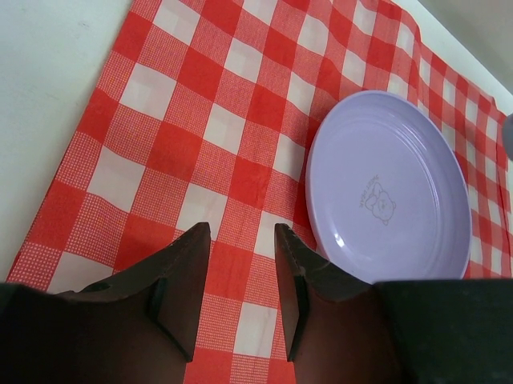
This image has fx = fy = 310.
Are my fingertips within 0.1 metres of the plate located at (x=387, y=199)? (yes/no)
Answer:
no
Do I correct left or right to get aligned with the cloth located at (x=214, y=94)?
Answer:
left
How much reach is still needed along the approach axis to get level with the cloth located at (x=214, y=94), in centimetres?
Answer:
12.1 centimetres
